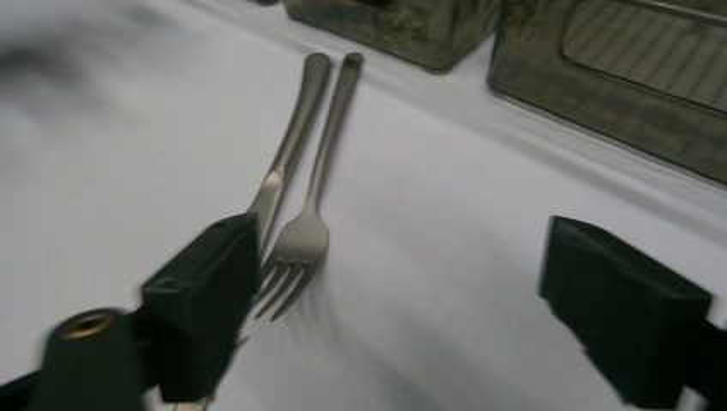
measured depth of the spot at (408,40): 9in
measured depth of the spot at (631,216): 6in
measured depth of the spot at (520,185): 7in
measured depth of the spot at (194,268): 3in
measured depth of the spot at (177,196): 7in
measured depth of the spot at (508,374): 5in
